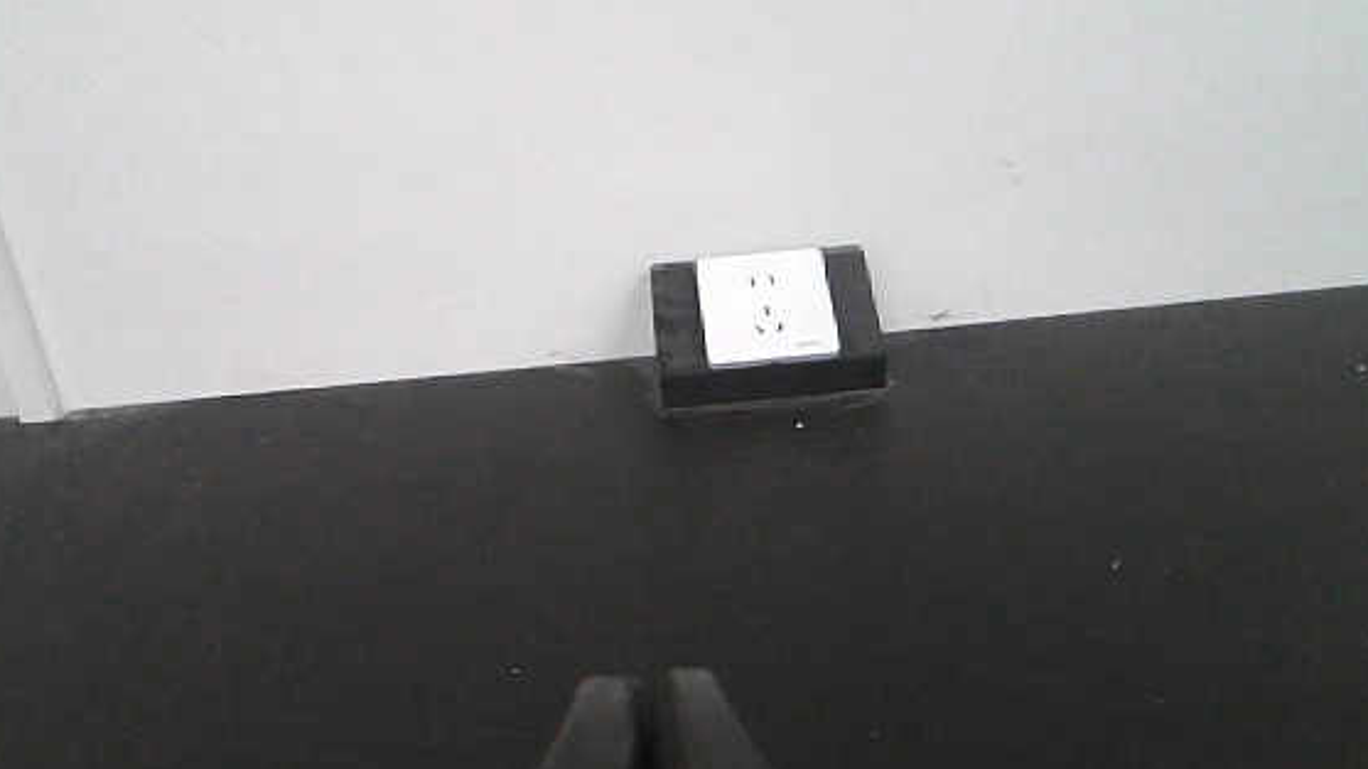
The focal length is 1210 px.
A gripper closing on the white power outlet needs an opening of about 8.4 cm.
